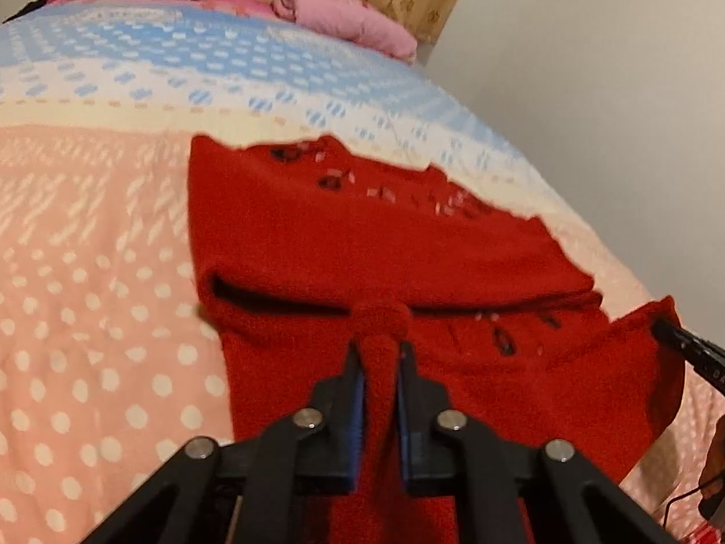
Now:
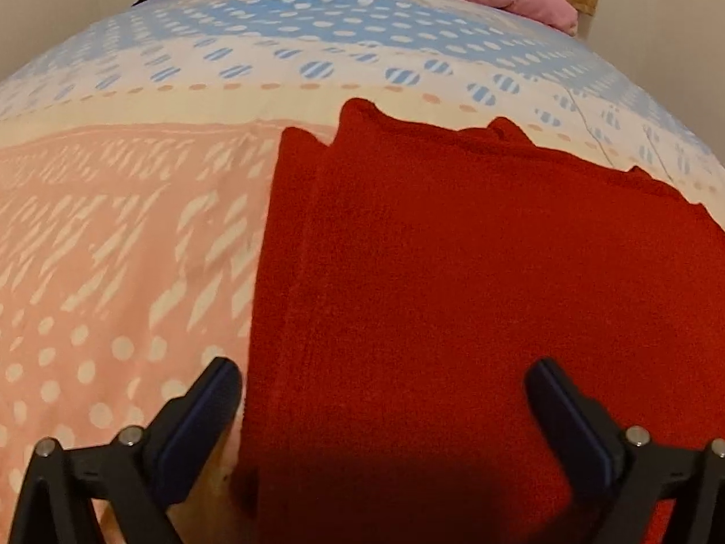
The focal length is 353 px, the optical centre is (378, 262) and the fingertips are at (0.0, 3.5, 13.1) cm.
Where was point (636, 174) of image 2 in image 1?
[430, 171]
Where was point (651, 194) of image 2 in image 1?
[440, 185]
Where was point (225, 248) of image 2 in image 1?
[163, 206]
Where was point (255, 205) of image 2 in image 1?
[177, 183]
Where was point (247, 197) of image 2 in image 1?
[170, 178]
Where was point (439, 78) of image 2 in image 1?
[286, 106]
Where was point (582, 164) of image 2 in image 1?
[388, 165]
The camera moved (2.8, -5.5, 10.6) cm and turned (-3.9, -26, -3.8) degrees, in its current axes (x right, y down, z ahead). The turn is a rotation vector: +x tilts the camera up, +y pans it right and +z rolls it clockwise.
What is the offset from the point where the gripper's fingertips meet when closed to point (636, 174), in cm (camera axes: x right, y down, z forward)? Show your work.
Match in image 1: (430, 171)
Lens distortion: too large to triangulate
Estimated depth ≈ 22.9 cm
Right of the camera ≈ 21.4 cm
Down from the camera ≈ -7.3 cm
From the fingertips = (right, down, depth) - fingertips = (21.4, -7.3, 22.9) - (0.0, 3.5, 13.1) = (21.4, -10.8, 9.8) cm
Between the fingers? no
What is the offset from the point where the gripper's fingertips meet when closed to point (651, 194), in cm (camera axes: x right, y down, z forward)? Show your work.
Match in image 1: (440, 185)
Lens distortion: too large to triangulate
Estimated depth ≈ 22.1 cm
Right of the camera ≈ 22.4 cm
Down from the camera ≈ -5.5 cm
From the fingertips = (right, down, depth) - fingertips = (22.4, -5.5, 22.1) - (0.0, 3.5, 13.1) = (22.4, -9.0, 9.0) cm
Between the fingers? no
